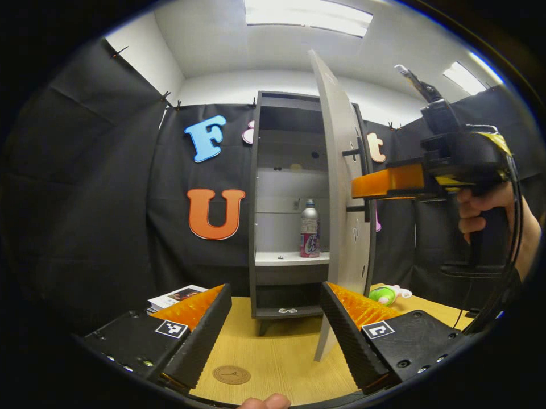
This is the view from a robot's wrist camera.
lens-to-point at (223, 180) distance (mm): 915
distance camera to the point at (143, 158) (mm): 764
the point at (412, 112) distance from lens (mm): 1161
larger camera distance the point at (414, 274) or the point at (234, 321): point at (414, 274)
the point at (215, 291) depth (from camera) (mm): 132
